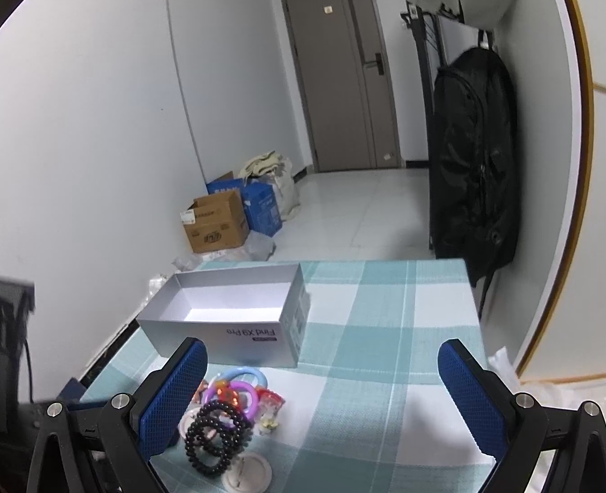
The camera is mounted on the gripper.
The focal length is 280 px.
Query: Please report the distance between the lens and the point at (413, 350). [centimeters]
Result: 23.5 cm
Query: what is the distance from camera to the point at (360, 98) minus the distance to the point at (169, 351)
[centimeters]
Result: 190.2 cm
Query: Distance to the point at (448, 265) exceeds distance to the point at (399, 464) by how much? [centimeters]
Result: 19.4 cm
Query: distance camera the point at (157, 168)
[centimeters]
Result: 111.8 cm
Query: Estimate depth: the point at (318, 357). [centimeters]
Result: 25.9 cm
Query: How far off is the point at (448, 265) from the point at (169, 351)? [centimeters]
Result: 37.1 cm
